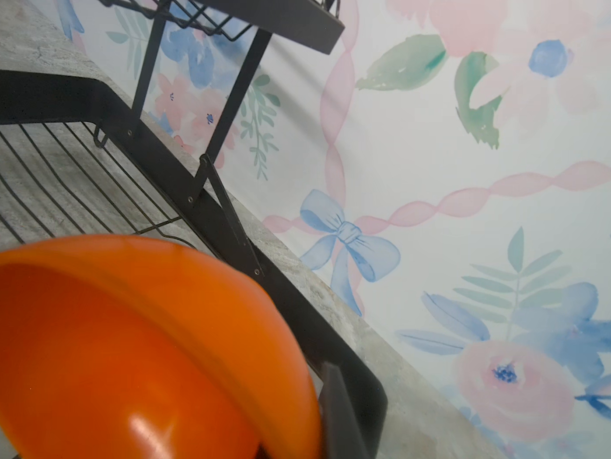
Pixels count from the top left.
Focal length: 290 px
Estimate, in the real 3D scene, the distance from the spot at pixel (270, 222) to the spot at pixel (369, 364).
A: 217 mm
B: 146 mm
A
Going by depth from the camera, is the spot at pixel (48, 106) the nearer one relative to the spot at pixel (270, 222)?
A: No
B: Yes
B
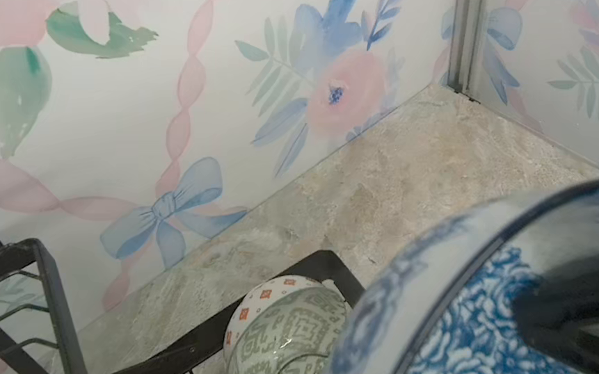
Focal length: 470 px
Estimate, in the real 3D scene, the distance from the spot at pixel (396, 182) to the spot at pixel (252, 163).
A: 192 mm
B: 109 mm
A
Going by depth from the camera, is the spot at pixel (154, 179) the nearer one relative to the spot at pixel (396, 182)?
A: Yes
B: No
A
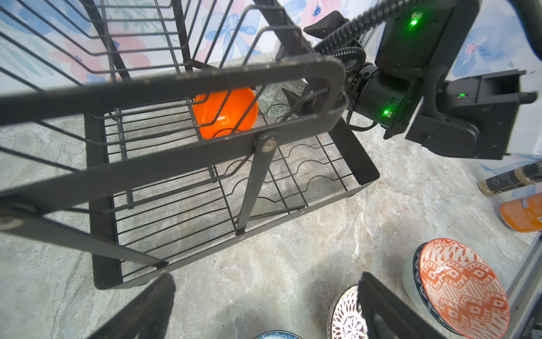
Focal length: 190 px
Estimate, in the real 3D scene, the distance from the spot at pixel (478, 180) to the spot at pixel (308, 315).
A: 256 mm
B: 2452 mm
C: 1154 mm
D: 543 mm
D
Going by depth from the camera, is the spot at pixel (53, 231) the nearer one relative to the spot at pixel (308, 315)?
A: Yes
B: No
A
